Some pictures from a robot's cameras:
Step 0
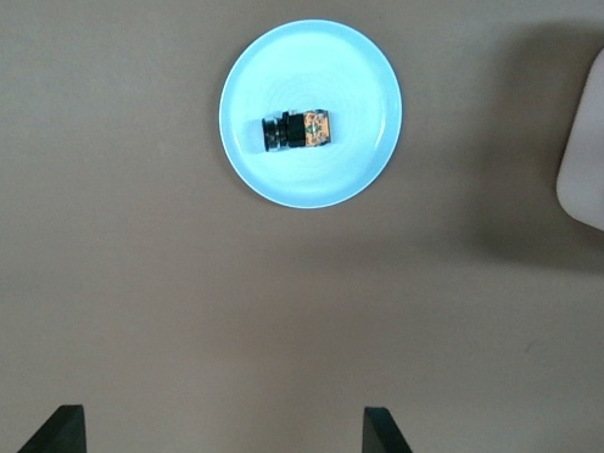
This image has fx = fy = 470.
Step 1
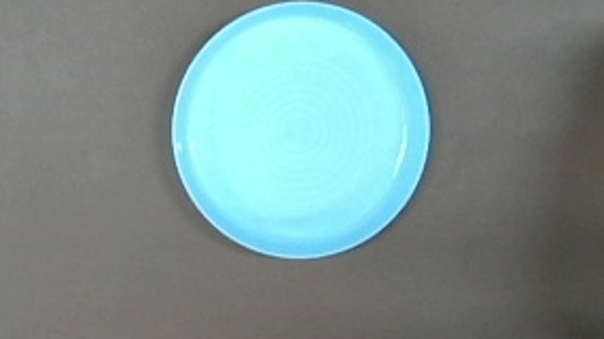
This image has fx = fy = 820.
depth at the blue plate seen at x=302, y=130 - 60.8 centimetres
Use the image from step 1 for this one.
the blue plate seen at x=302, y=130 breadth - 18.9 centimetres
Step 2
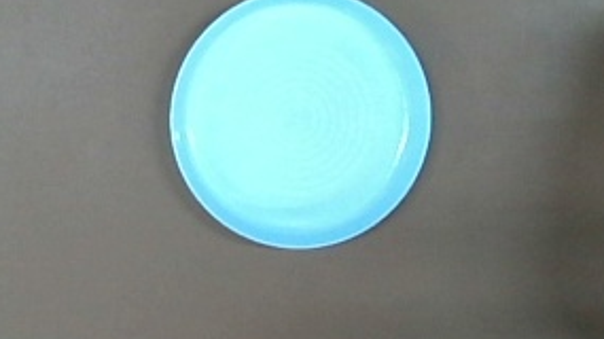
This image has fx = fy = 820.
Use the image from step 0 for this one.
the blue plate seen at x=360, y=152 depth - 50.3 centimetres
